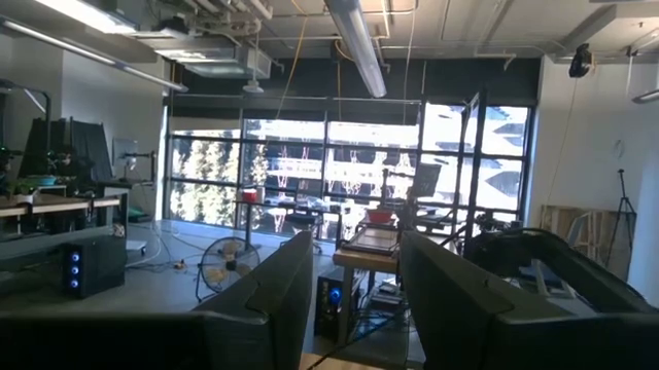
1. Report the depth value at the point at [248, 99]. (in meters)
4.94
2. Tell me the distance from the viewpoint to the point at [221, 19]. (in meters)
3.44
3. Tell me how far into the scene the point at [310, 158] sits, measured from the camera. (in meters)
4.71
4. What is the depth value of the point at [543, 72], in meters?
4.03
5. Between the point at [221, 19] and the point at [299, 142], how far is it, in meters?
1.85
6. Range to the point at [407, 142], in meters?
4.43
7. What depth would a depth sensor at the camera report for the point at [299, 142], in meters?
4.75
8. Check whether the distance from the camera to the point at [339, 86] is below 2 metres. (yes/no)
No.
